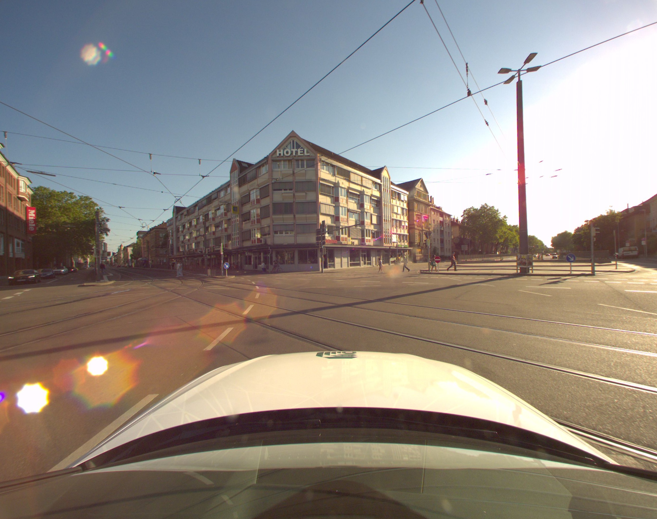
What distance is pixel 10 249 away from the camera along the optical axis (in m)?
36.8

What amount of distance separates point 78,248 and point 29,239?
1261 centimetres

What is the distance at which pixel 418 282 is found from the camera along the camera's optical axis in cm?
1419

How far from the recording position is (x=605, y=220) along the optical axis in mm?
71632

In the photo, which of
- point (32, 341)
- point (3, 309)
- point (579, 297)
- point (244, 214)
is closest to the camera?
point (32, 341)

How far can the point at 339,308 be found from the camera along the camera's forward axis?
7.77m

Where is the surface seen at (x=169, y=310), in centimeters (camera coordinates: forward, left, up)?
(829, 553, -173)

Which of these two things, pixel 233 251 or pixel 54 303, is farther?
pixel 233 251

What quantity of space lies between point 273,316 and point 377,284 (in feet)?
27.1

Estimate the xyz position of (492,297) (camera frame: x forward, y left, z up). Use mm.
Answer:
(8748, -5689, -1397)

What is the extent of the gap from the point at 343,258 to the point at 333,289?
2684 centimetres

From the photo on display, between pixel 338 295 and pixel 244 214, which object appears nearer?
pixel 338 295

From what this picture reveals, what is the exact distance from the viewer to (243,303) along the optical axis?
30.7ft

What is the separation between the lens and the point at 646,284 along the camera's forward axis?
1101 centimetres

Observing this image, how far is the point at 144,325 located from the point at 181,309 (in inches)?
85.2

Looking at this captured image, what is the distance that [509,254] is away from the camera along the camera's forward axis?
37721 millimetres

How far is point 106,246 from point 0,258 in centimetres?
2453

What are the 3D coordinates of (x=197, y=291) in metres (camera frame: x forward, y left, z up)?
(13.82, 7.63, -1.84)

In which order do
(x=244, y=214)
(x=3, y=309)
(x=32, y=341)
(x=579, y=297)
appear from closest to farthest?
1. (x=32, y=341)
2. (x=579, y=297)
3. (x=3, y=309)
4. (x=244, y=214)

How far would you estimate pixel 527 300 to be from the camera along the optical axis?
8.13 meters

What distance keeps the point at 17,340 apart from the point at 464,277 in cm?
1931

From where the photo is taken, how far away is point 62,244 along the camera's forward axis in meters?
56.1
